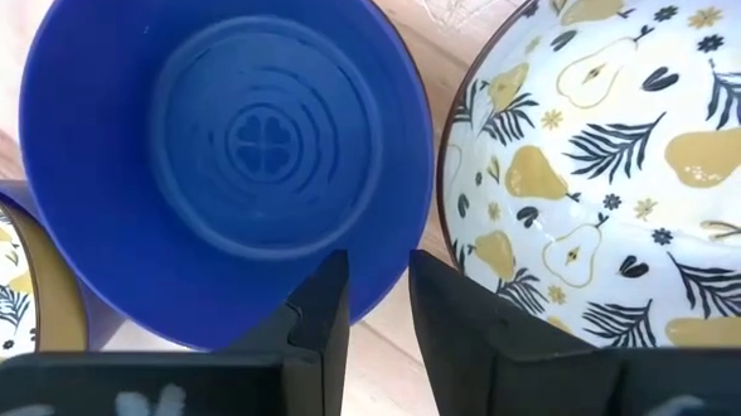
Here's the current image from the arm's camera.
The gripper-frame move from the fingertips to the glossy blue mini bowl at pixel (227,138) is 5.3 centimetres to the left, 2.1 centimetres up and 5.7 centimetres forward.
Distance from the claw tips to the patterned bowl at pixel (591,153) is estimated at 9.2 centimetres.
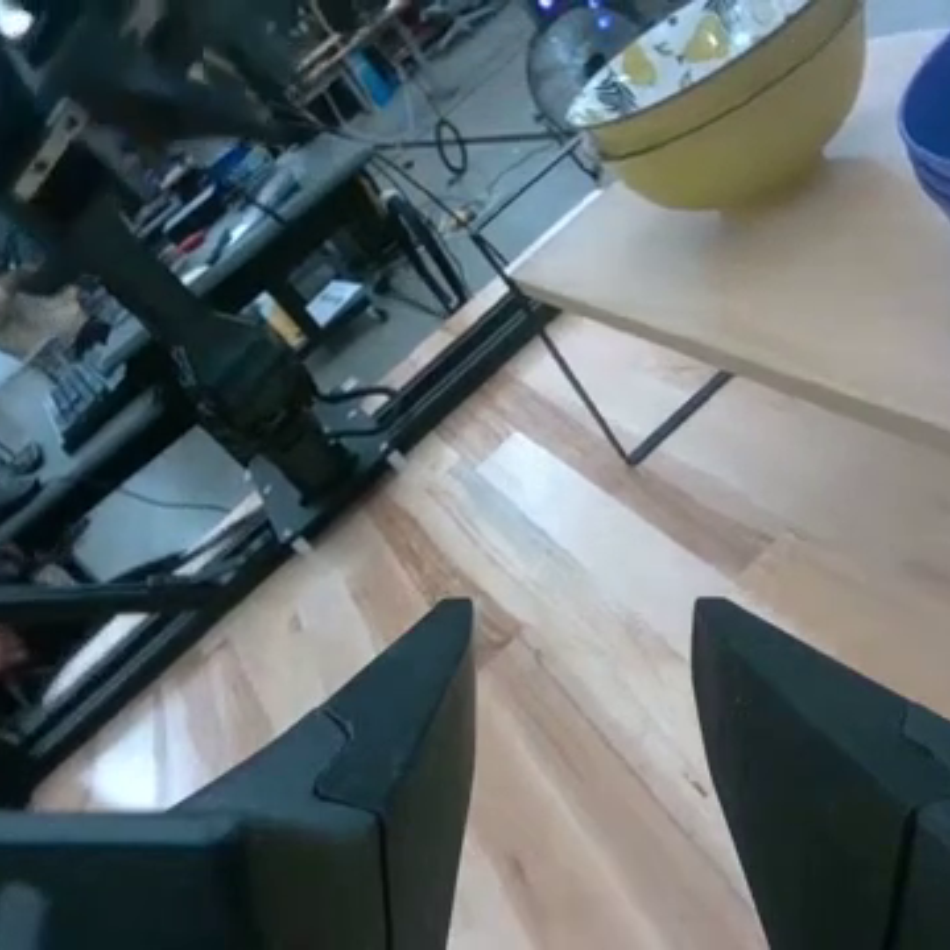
The gripper-frame move from the fingertips to the patterned bowl at pixel (713,109) is 6.3 centimetres to the right, 7.2 centimetres up and 23.1 centimetres forward.
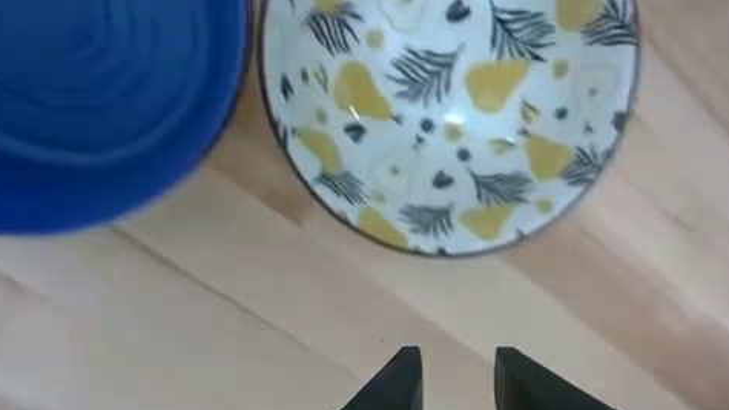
The gripper-frame move from the fingertips to the blue bowl at pixel (79,88) is 11.8 centimetres to the left, 5.7 centimetres up and 7.5 centimetres forward.
